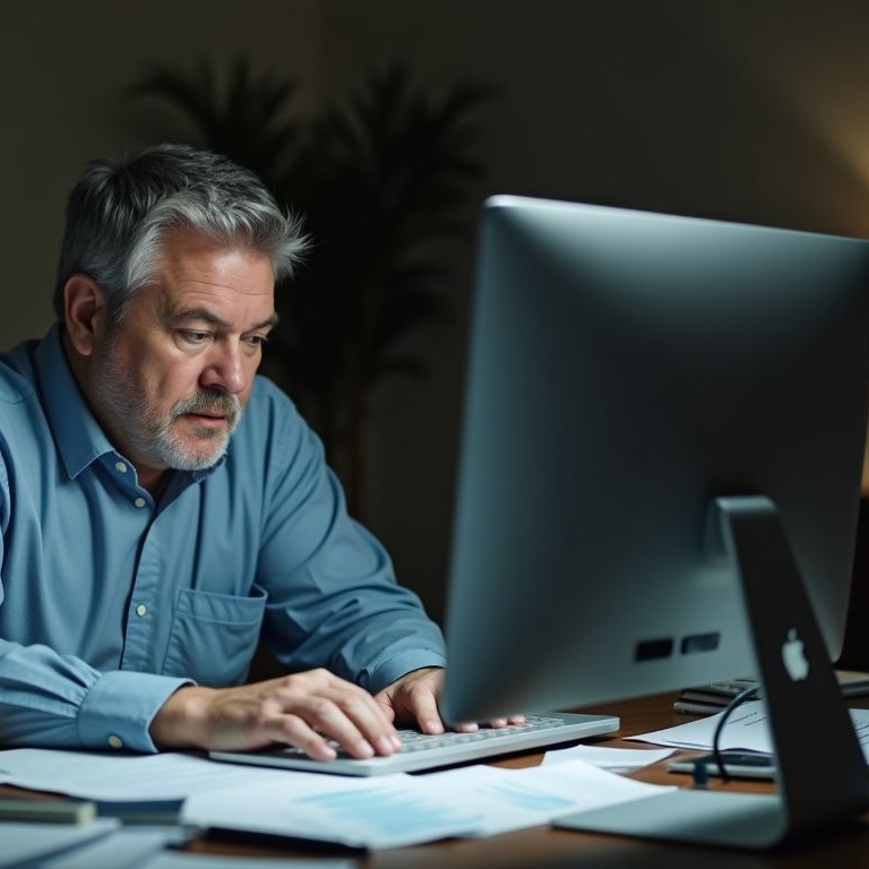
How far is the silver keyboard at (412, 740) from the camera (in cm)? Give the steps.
Endpoints: (220, 761), (617, 717)
Real size: about 35.4 cm
Size in the image = sqrt((617 - 220)^2 + (761 - 717)^2) = 399 px
Focal length: about 1560 px
Distance from the camera = focal length * real size / size in the image = 1560 * 35.4 / 399 = 138.4 cm
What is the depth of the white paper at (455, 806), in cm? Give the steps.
Endpoints: (181, 821), (671, 787)
Real size: about 37.3 cm
Size in the image = sqrt((671 - 181)^2 + (821 - 787)^2) = 491 px
Distance from the camera = focal length * real size / size in the image = 1560 * 37.3 / 491 = 118.5 cm
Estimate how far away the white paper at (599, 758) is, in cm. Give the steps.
Endpoints: (544, 754), (666, 758)
Real size: about 11.1 cm
Size in the image = sqrt((666 - 544)^2 + (758 - 754)^2) = 122 px
Distance from the camera = focal length * real size / size in the image = 1560 * 11.1 / 122 = 141.9 cm
